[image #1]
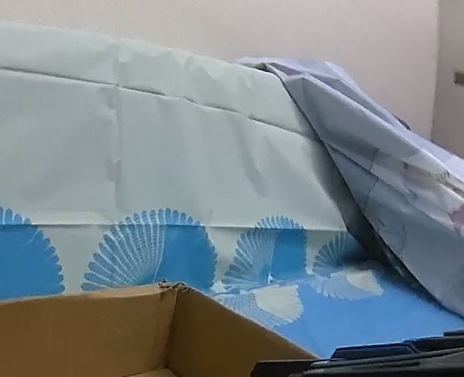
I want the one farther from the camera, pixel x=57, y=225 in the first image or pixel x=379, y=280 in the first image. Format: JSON {"value": "pixel x=379, y=280 in the first image"}
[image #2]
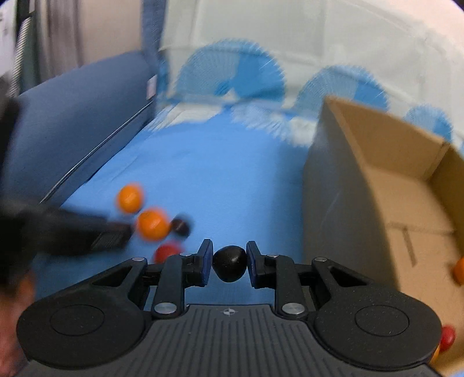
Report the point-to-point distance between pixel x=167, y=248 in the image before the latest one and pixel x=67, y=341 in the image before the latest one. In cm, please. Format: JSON {"value_cm": 37.8}
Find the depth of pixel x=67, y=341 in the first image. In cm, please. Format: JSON {"value_cm": 44.5}
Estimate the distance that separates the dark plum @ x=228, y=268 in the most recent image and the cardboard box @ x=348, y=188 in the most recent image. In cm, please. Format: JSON {"value_cm": 10.6}
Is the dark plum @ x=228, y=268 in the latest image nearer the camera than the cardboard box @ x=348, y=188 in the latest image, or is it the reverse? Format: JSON {"value": "dark plum"}
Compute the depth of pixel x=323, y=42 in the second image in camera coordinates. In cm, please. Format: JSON {"value_cm": 38.9}
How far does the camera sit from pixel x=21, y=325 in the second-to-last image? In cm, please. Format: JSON {"value_cm": 41.0}
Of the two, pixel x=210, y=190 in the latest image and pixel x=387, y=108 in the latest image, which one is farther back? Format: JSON {"value": "pixel x=387, y=108 in the latest image"}
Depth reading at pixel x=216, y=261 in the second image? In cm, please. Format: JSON {"value_cm": 13.1}
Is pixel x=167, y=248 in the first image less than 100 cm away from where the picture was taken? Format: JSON {"value": true}
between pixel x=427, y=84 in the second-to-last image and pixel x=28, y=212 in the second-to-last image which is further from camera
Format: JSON {"value": "pixel x=427, y=84 in the second-to-last image"}
